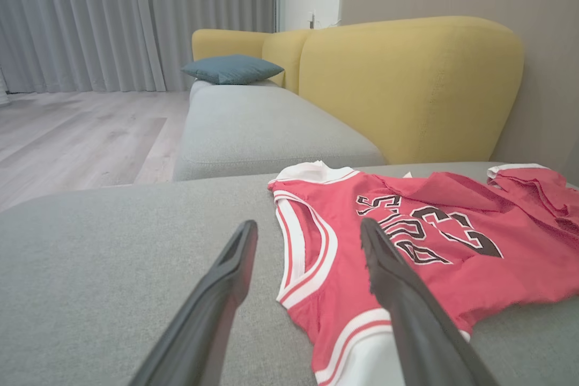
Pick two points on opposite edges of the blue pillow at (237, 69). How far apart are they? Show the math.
Actual span ≈ 66.6 cm
Endpoints: (180, 69), (284, 69)
Span in the image = 284 - 180 = 104 px
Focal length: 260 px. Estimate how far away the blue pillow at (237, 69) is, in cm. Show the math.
Distance from the camera = focal length · actual span / span in the image = 260 · 66.6 / 104 = 166.5 cm
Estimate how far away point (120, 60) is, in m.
2.92
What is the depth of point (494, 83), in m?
0.64
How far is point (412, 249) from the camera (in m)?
0.27
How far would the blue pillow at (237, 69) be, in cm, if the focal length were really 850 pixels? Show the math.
Distance from the camera = focal length · actual span / span in the image = 850 · 66.6 / 104 = 544.3 cm
